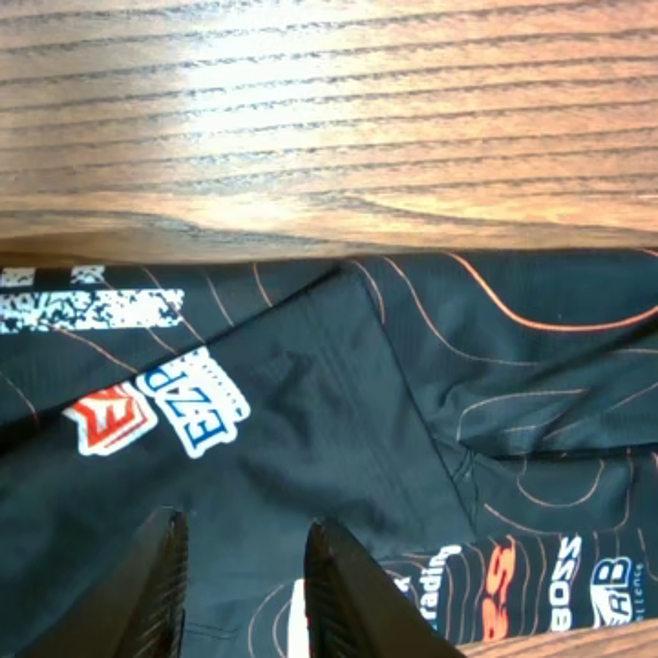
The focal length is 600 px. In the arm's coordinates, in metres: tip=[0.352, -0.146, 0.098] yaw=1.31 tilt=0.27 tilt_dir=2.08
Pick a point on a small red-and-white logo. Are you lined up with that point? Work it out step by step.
Small red-and-white logo: at (112, 413)
Going straight down, the gripper lands at: (191, 366)
Offset right in the picture ≈ -0.024 m
Offset up in the picture ≈ -0.016 m
Picture right, in the arm's axes = (cos(yaw), sin(yaw)) = (cos(1.31), sin(1.31)) = (0.258, 0.966)
Picture up, in the arm's axes = (-sin(yaw), cos(yaw)) = (-0.966, 0.258)
Move = offset right × picture right + offset up × picture up = -0.024 × (0.258, 0.966) + (-0.016) × (-0.966, 0.258) = (0.009, -0.027) m
New position = tip + move = (0.352, -0.146) + (0.009, -0.027) = (0.361, -0.173) m
Length of the move = √(0.009² + (-0.027)²) = 0.028 m
Lined up (within 0.02 m)? 0.028 ≥ 0.02, so no
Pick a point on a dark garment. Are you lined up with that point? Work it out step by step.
Dark garment: at (543, 412)
Going straight down, the gripper lands at: (191, 366)
Offset right in the picture ≈ 0.128 m
Offset up in the picture ≈ -0.027 m
Picture right, in the arm's axes = (cos(yaw), sin(yaw)) = (cos(1.31), sin(1.31)) = (0.258, 0.966)
Picture up, in the arm's axes = (-sin(yaw), cos(yaw)) = (-0.966, 0.258)
Move = offset right × picture right + offset up × picture up = 0.128 × (0.258, 0.966) + (-0.027) × (-0.966, 0.258) = (0.059, 0.117) m
New position = tip + move = (0.352, -0.146) + (0.059, 0.117) = (0.411, -0.029) m
Length of the move = √(0.059² + 0.117²) = 0.131 m
Lined up (within 0.02 m)? 0.131 ≥ 0.02, so no
